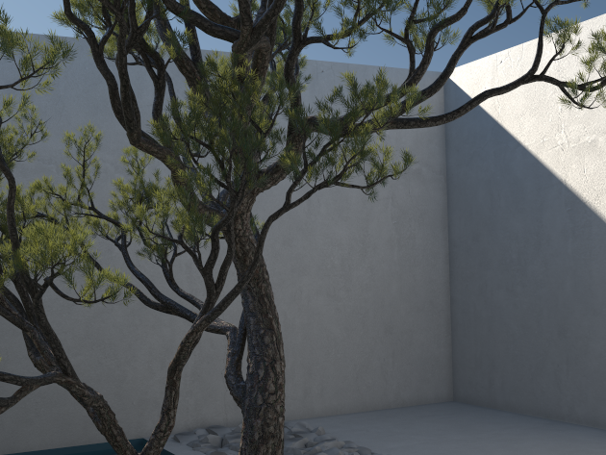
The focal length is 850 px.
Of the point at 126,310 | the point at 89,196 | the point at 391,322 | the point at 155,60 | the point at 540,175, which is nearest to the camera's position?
the point at 155,60

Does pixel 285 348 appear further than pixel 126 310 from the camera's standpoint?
Yes

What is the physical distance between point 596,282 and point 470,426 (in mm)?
1308

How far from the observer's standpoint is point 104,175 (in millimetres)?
5816

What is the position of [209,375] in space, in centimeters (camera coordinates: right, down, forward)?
(-68, 107, 608)

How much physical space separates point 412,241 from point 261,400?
4175mm

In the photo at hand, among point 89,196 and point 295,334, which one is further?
point 295,334

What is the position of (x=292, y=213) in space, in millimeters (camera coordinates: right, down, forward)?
(-78, -108, 6495)

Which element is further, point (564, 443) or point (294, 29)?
point (564, 443)

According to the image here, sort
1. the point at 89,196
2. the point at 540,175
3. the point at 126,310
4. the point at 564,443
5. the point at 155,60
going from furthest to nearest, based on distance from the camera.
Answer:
the point at 540,175 → the point at 126,310 → the point at 564,443 → the point at 89,196 → the point at 155,60

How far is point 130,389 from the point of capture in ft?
19.0

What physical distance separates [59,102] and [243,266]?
3.09 meters

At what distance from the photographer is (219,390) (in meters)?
6.12

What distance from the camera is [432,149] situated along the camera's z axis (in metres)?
7.15

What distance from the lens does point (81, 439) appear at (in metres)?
5.62

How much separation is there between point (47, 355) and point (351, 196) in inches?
170

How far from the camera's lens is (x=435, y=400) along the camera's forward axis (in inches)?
276

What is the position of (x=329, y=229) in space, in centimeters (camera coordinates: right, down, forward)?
(20, 2, 664)

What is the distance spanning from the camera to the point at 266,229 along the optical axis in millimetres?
2484

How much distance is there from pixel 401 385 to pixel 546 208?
1834 millimetres

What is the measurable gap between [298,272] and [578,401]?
7.23 ft

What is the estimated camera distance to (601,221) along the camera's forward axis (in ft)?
18.9

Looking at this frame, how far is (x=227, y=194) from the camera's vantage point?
11.2ft
